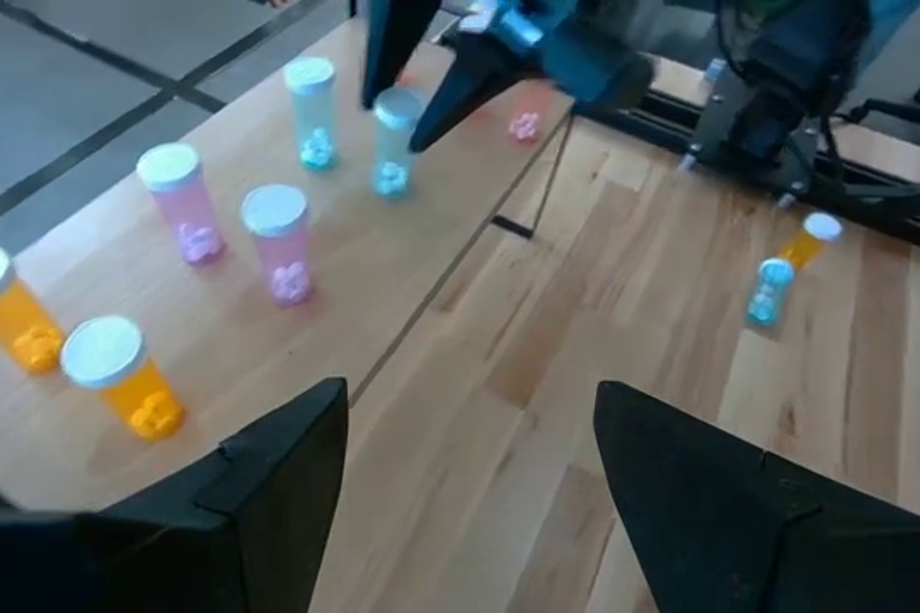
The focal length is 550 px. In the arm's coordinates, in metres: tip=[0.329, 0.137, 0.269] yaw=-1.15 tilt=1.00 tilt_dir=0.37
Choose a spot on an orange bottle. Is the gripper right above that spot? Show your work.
Orange bottle: at (109, 366)
Where the gripper would land: below the image
Error right in the image ~ -0.117 m
Error up in the image ~ 0.049 m
Image right, in the arm's axes = (cos(yaw), sin(yaw)) = (cos(-1.15), sin(-1.15)) = (0.408, -0.913)
Image up, in the arm's axes = (-sin(yaw), cos(yaw)) = (0.913, 0.408)
Move = error right * image right + error up * image up = -0.117 * (0.408, -0.913) + 0.049 * (0.913, 0.408) = (-0.003, 0.127) m
Goal = tip + move = (0.329, 0.137) + (-0.003, 0.127) = (0.326, 0.264) m
Distance to move = sqrt((-0.003)**2 + 0.127**2) = 0.127 m
Lined up (within 0.02 m)? 0.127 >= 0.02, so no
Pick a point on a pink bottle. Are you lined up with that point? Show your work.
Pink bottle: at (169, 164)
Where the gripper would land: below the image
Error right in the image ~ -0.126 m
Error up in the image ~ 0.155 m
Image right, in the arm's axes = (cos(yaw), sin(yaw)) = (cos(-1.15), sin(-1.15)) = (0.408, -0.913)
Image up, in the arm's axes = (-sin(yaw), cos(yaw)) = (0.913, 0.408)
Move = error right * image right + error up * image up = -0.126 * (0.408, -0.913) + 0.155 * (0.913, 0.408) = (0.090, 0.178) m
Goal = tip + move = (0.329, 0.137) + (0.090, 0.178) = (0.419, 0.315) m
Distance to move = sqrt(0.090**2 + 0.178**2) = 0.199 m
Lined up (within 0.02 m)? 0.199 >= 0.02, so no
